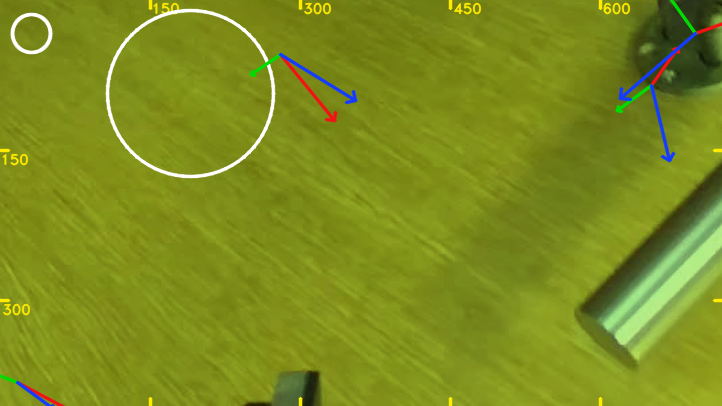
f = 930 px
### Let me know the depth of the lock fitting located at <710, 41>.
Maybe 29.5 centimetres.

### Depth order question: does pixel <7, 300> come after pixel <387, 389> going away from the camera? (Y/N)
Y

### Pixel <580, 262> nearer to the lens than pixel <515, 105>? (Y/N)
Y

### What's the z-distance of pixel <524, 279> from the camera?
28.6 centimetres from the camera.

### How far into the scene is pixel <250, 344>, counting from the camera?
32.3 centimetres.

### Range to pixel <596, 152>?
It's 30.5 centimetres away.

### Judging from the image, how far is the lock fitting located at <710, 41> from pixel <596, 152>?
It's about 4.9 centimetres.

